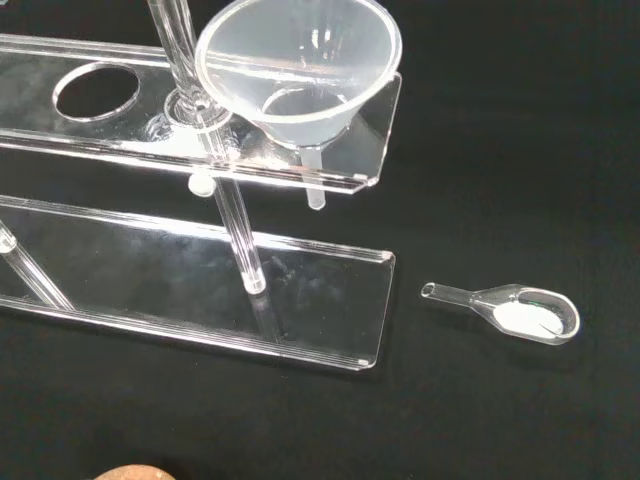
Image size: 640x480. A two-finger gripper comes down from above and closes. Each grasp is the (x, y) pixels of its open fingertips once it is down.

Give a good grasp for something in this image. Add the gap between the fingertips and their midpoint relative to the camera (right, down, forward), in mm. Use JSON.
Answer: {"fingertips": [[502, 351], [514, 270]], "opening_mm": 66, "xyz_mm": [130, 48, 430]}

